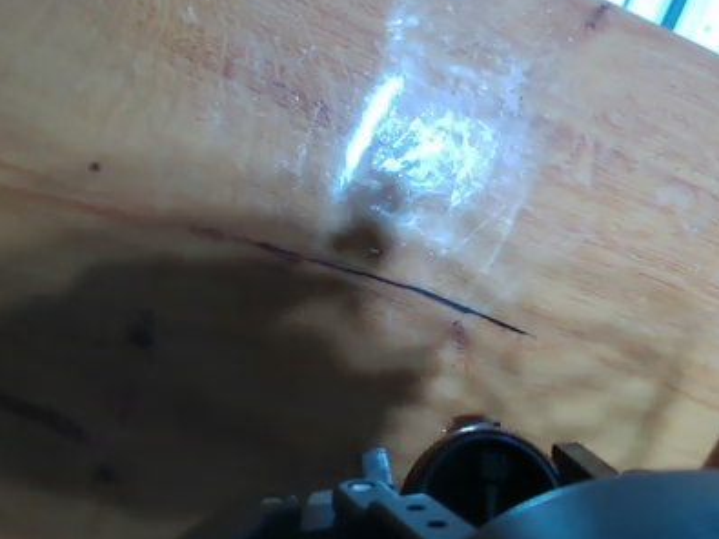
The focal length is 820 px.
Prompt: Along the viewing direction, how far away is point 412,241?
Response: Around 41.8 cm

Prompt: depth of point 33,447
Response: Around 41.2 cm

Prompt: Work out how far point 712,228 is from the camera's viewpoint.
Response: Around 43.1 cm

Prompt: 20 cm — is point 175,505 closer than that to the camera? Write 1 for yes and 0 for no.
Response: 0

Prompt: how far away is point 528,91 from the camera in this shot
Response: Around 41.6 cm

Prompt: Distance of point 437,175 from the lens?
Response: Around 41.6 cm

